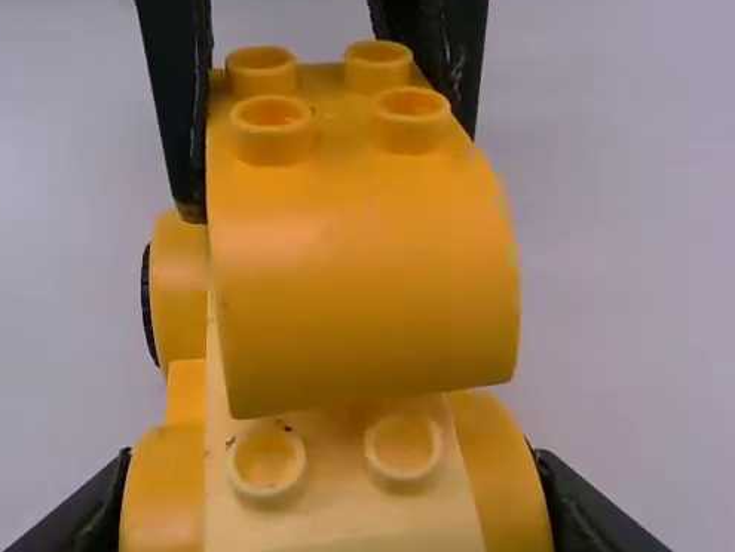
Please tell me the depth of the rounded yellow block at (364, 269) as seen from the camera. Measure in millimetres.
Answer: 63 millimetres
the camera and the surface at (227, 33) less than 600 millimetres apart? Yes or no?
Answer: yes
Depth of the surface at (720, 131) from the viewer? Measure in millimetres.
Answer: 189 millimetres
How far off is the surface at (178, 92) from whoever took this picture? Measure in millimetres.
Answer: 77 millimetres
Next, the distance between the rounded yellow block at (364, 269) and the surface at (226, 255). Measure in millimetres.
Answer: 15 millimetres
Quick one: depth of the surface at (226, 255)? Measure in millimetres.
Answer: 62 millimetres
Hey, which is nearer the camera, the surface at (452, 34) or the surface at (639, 264)?
Answer: the surface at (452, 34)
